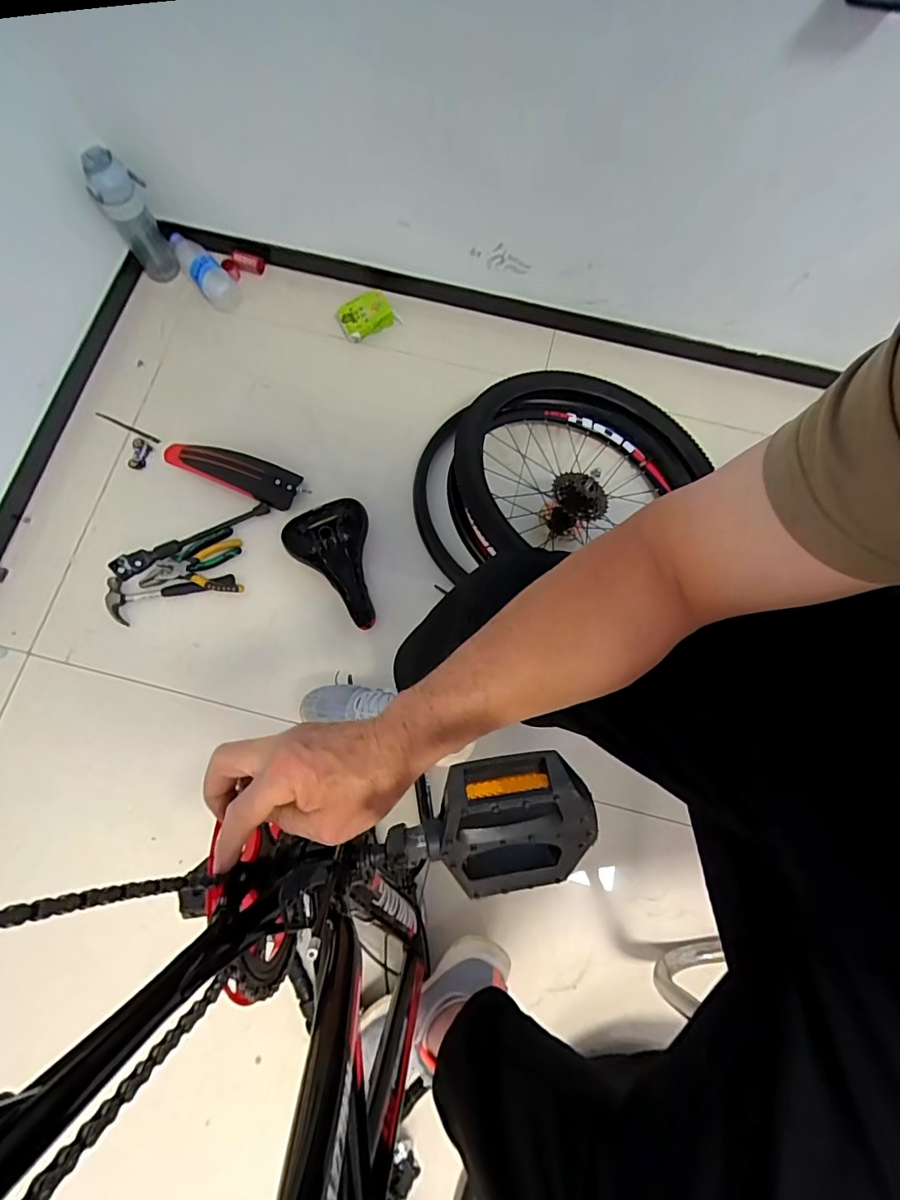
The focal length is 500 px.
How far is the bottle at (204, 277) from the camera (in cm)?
102.5
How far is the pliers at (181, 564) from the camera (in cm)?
93.2
